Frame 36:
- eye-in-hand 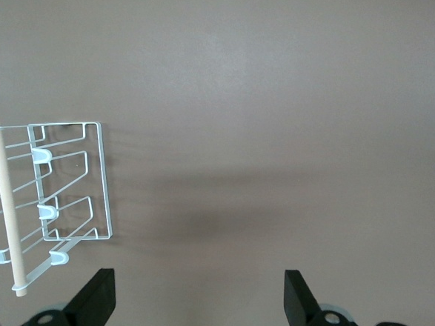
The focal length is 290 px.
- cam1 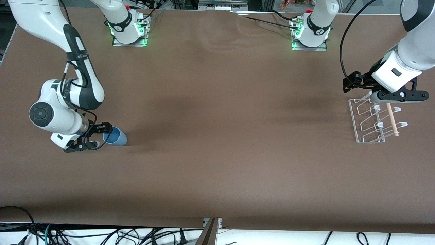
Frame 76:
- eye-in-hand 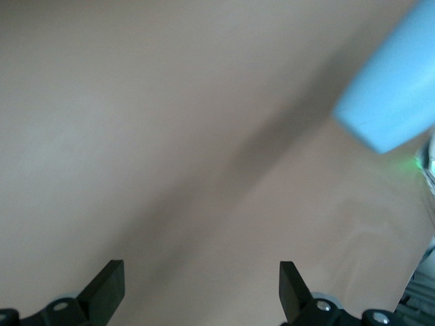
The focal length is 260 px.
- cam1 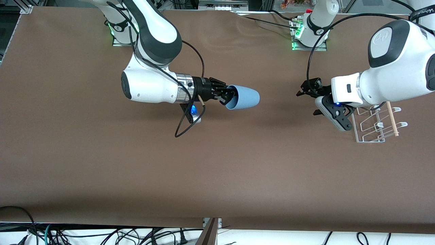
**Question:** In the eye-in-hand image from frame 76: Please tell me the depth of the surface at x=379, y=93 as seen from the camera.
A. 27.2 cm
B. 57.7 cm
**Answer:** A.

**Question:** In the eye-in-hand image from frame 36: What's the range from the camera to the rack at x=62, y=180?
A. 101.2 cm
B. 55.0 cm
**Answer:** B.

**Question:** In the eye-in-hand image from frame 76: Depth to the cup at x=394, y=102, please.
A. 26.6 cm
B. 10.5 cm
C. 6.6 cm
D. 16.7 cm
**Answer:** A.

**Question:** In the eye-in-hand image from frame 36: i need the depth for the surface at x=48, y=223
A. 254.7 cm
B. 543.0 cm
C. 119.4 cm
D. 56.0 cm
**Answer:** D.

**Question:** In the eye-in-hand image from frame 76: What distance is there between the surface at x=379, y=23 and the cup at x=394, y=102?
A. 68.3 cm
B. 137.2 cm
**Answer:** A.

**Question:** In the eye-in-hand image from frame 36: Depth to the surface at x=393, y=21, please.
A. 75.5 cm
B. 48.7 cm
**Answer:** B.

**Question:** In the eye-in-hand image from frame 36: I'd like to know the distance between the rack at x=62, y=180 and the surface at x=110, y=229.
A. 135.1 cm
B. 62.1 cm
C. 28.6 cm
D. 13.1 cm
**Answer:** D.

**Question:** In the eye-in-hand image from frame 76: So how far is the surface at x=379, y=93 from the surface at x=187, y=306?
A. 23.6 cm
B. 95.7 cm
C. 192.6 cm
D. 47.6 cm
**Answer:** D.

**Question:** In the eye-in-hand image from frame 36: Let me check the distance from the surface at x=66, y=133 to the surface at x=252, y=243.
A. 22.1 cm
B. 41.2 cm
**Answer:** B.

